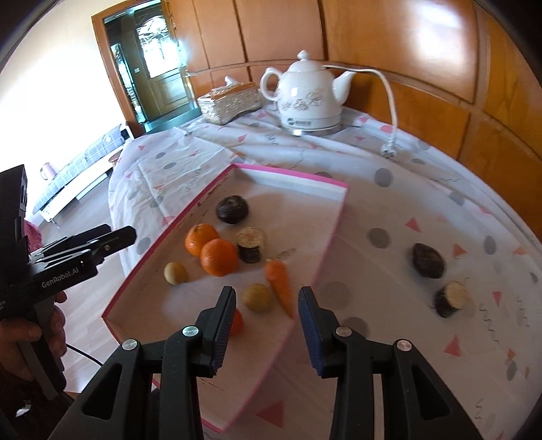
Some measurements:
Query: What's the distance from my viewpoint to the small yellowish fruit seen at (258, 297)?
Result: 18.2 centimeters
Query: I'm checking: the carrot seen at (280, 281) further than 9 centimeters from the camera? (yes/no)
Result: yes
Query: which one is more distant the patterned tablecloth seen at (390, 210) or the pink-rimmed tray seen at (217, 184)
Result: the pink-rimmed tray
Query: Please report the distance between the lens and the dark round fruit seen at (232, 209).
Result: 25.6 centimeters
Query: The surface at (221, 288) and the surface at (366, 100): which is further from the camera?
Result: the surface at (366, 100)
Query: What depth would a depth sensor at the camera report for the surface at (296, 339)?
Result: 17.3 centimeters
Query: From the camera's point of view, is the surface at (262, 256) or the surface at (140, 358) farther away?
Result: the surface at (262, 256)
